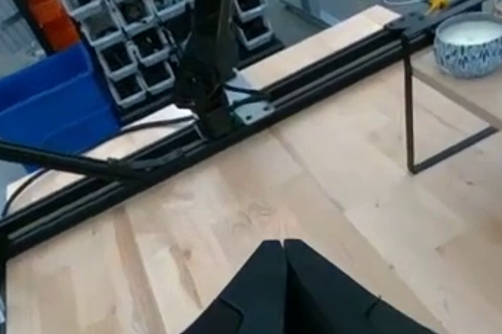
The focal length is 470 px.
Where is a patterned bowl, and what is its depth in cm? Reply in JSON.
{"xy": [473, 35], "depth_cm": 40.3}
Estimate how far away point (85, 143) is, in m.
2.29
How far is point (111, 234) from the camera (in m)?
0.64
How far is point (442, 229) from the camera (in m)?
0.49
